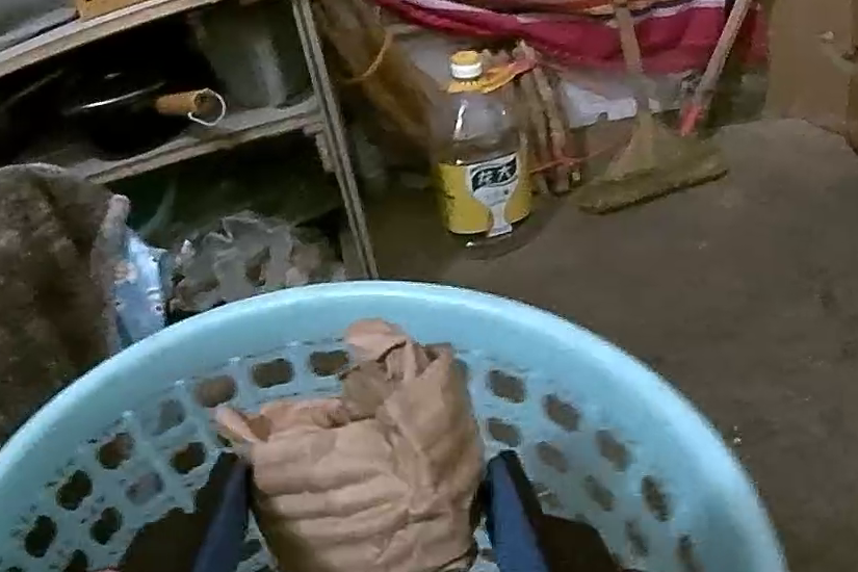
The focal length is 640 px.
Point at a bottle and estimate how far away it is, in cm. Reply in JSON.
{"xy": [483, 171], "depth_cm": 98.1}
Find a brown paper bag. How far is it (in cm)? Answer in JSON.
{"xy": [367, 481], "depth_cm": 11.3}
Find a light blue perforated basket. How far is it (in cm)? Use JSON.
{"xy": [616, 452], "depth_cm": 19.5}
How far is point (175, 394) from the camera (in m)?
0.241
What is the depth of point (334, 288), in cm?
24.0
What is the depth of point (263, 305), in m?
0.240
